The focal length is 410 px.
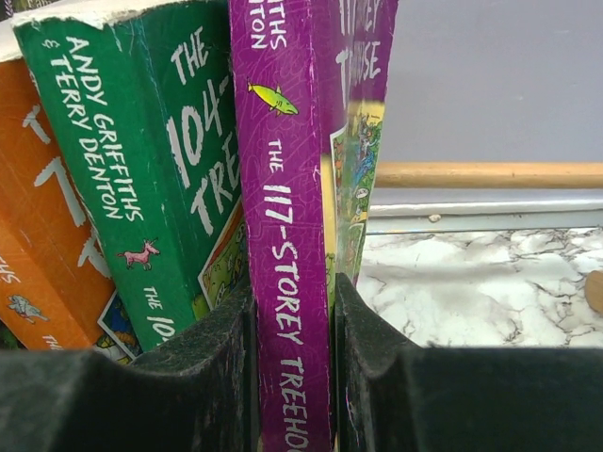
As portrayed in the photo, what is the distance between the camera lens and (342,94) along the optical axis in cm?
10.9

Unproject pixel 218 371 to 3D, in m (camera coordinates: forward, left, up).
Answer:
(0.069, 0.014, -0.025)

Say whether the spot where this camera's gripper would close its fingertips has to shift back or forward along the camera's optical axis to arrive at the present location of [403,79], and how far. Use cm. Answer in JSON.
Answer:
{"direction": "forward", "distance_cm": 13.5}

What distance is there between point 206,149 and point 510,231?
323 millimetres

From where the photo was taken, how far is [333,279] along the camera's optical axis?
0.116 meters

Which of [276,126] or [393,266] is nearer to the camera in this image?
[276,126]

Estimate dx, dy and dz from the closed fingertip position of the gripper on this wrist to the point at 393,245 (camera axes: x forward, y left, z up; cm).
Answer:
(20.0, -8.0, 0.3)

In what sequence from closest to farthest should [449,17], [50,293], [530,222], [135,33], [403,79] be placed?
[135,33] → [50,293] → [449,17] → [403,79] → [530,222]

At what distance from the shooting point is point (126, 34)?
7.5cm

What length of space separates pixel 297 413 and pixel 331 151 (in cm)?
7.3

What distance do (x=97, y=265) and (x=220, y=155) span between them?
0.139ft

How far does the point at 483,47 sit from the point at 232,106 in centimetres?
22.5

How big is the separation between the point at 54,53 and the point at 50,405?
7.0 centimetres

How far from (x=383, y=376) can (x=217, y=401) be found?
37 mm

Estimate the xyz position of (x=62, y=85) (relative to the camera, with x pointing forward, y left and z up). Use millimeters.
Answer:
(81, 46, 27)

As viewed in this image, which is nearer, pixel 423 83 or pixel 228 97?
pixel 228 97

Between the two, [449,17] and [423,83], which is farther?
[423,83]

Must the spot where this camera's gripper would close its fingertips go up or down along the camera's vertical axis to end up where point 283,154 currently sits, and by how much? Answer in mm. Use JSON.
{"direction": "up", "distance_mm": 36}

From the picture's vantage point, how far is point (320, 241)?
0.098 meters

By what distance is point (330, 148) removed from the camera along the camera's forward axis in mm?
101

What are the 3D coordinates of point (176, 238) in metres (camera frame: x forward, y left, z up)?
(0.097, 0.029, -0.003)

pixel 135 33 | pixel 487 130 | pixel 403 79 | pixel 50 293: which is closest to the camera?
pixel 135 33

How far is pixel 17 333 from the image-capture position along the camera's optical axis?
0.108 meters

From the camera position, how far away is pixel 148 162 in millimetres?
87

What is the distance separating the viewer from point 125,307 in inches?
4.36

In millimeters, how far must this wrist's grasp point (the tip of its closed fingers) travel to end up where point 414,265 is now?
210

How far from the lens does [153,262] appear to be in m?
0.101
